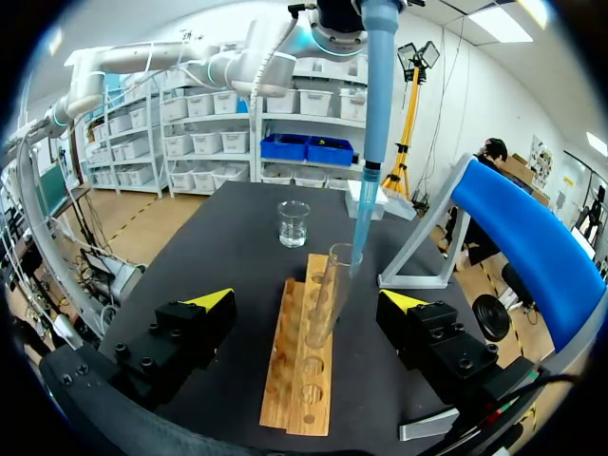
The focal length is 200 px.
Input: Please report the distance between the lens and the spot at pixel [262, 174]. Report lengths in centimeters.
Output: Roughly 198.6 cm.
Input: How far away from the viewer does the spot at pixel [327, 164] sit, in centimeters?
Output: About 176.2 cm from the camera.
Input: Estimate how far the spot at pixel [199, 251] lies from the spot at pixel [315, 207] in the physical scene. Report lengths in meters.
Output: Just about 0.348 m.
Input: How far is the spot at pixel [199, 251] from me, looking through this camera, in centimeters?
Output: 39.0 cm or so.
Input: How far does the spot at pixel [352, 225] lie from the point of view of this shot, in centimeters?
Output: 52.5 cm.
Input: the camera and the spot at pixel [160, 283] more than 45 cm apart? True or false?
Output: false
